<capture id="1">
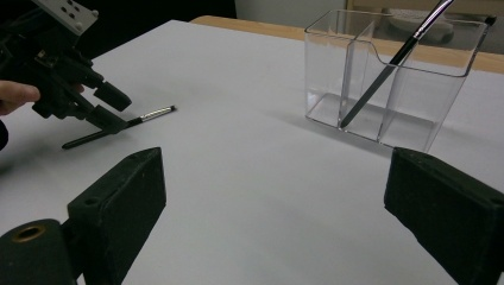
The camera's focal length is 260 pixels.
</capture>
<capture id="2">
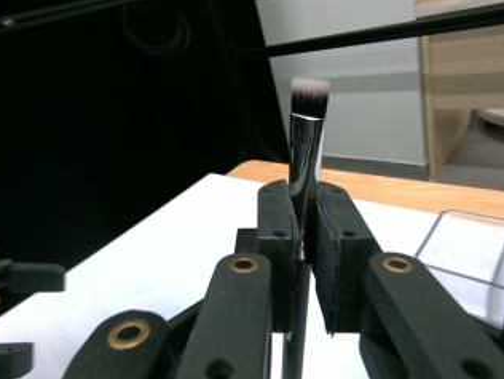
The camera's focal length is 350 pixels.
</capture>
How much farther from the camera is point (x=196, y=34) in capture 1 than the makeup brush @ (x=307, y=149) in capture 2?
45.4 centimeters
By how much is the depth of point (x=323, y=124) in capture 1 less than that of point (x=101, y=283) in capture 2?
18.1 centimeters
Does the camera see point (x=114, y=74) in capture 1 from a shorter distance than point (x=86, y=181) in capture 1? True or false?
False
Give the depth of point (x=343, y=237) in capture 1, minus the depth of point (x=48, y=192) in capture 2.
-102.3 centimeters
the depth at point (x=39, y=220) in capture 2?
About 121.1 centimeters
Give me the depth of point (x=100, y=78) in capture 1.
About 31.9 centimeters
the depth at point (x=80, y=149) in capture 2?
About 128.3 centimeters
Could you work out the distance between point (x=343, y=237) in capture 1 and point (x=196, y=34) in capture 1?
About 49.5 centimeters
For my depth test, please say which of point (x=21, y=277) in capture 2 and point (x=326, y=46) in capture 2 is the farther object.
Point (x=326, y=46) in capture 2
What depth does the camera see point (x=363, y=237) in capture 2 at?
About 7.6 centimeters
